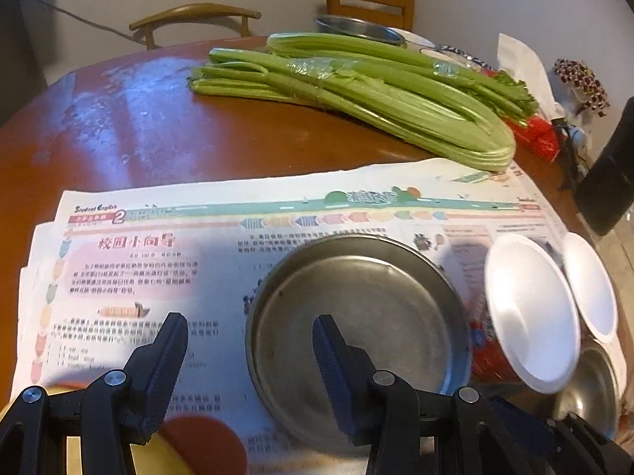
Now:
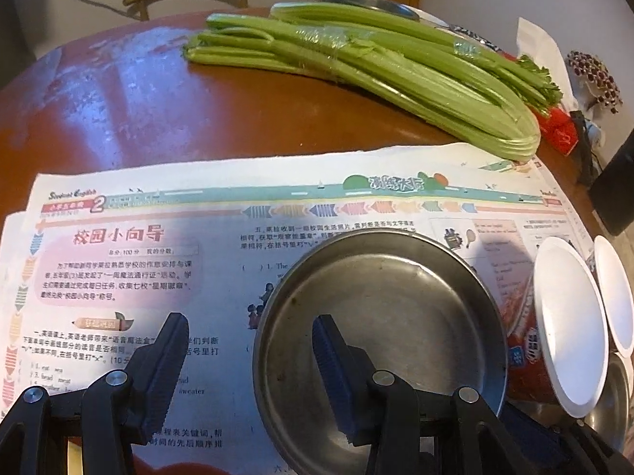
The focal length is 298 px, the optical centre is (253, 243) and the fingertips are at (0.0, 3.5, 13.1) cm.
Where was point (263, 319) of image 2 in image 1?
[253, 308]
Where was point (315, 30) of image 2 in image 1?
[304, 63]
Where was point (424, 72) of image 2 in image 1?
[401, 96]
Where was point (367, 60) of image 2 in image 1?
[349, 89]
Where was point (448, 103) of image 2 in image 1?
[423, 123]
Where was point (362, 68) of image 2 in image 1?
[345, 95]
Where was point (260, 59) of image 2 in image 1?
[256, 89]
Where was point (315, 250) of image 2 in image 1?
[297, 252]
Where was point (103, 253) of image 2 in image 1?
[124, 256]
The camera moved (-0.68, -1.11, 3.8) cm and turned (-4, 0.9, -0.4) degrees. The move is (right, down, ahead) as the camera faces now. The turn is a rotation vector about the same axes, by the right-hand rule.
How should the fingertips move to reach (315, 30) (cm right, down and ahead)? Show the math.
Match in image 1: (304, 63)
Lens distortion: too large to triangulate
Depth by eye ≈ 23.2 cm
Right of the camera ≈ 6.0 cm
Down from the camera ≈ -20.8 cm
From the fingertips = (right, down, depth) - fingertips = (6.0, -20.8, 23.2) - (0.0, 3.5, 13.1) = (6.0, -24.3, 10.1) cm
Between the fingers? no
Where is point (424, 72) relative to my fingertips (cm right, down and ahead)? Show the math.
Match in image 1: (401, 96)
Lens distortion: too large to triangulate
Depth by eye ≈ 21.3 cm
Right of the camera ≈ 16.2 cm
Down from the camera ≈ -16.2 cm
From the fingertips = (right, down, depth) - fingertips = (16.2, -16.2, 21.3) - (0.0, 3.5, 13.1) = (16.2, -19.7, 8.2) cm
Between the fingers? no
